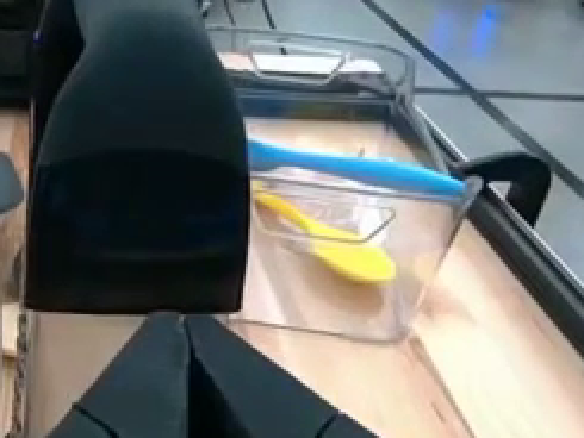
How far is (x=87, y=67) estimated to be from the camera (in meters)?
0.167

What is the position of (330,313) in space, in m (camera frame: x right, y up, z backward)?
(0.021, -0.056, -0.481)

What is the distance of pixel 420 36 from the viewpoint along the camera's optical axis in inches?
158.48

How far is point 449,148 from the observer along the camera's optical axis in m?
0.716

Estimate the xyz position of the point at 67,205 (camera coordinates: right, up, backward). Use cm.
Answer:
(-5.1, 0.3, -17.4)

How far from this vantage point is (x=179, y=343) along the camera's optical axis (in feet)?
0.297

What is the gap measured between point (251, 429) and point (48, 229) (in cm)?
11.8

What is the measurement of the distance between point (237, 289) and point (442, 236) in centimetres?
27.3

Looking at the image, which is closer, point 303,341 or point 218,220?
point 218,220

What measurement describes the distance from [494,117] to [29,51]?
9.112ft

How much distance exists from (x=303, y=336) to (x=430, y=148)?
0.277 m

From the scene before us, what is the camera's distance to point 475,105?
3316 mm

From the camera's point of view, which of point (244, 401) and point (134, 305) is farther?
point (134, 305)

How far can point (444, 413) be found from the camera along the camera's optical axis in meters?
0.443

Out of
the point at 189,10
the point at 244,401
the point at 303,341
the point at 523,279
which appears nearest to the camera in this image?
the point at 244,401

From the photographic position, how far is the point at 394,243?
17.76 inches

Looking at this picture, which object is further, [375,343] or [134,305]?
[375,343]

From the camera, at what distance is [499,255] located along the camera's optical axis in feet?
1.968

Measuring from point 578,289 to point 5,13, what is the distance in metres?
0.489

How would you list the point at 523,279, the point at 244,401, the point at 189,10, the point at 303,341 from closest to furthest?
the point at 244,401, the point at 189,10, the point at 303,341, the point at 523,279

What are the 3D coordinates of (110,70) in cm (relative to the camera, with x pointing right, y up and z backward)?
(-4.0, 3.3, -16.7)

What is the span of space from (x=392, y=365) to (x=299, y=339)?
54 millimetres

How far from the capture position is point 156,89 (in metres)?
0.170
